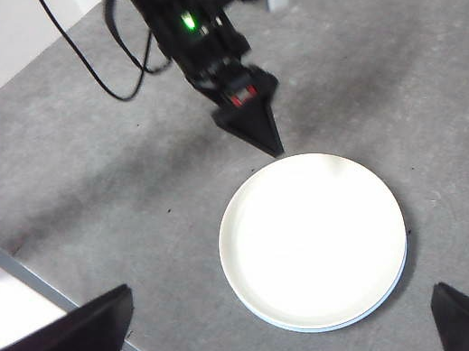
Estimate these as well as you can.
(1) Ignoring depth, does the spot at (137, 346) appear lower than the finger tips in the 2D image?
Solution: yes
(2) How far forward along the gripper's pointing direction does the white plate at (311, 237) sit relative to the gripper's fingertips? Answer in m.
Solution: 0.314 m
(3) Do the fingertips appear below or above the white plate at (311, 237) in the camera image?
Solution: below
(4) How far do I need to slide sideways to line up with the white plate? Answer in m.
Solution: right by 0.033 m
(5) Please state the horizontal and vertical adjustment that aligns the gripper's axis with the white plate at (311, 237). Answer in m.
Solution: right by 0.033 m, down by 0.138 m
